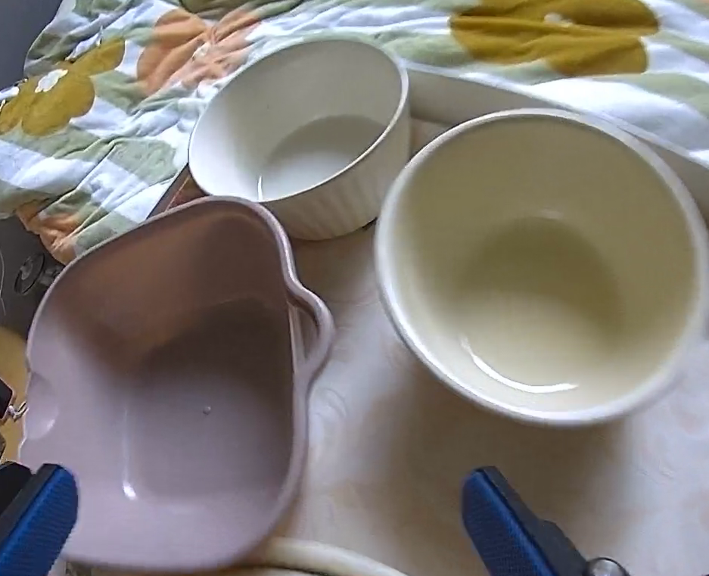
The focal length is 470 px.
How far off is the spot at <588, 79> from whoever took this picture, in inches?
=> 16.8 in
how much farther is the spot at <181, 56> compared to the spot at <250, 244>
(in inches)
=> 21.1 in
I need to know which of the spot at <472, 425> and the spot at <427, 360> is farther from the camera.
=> the spot at <472, 425>
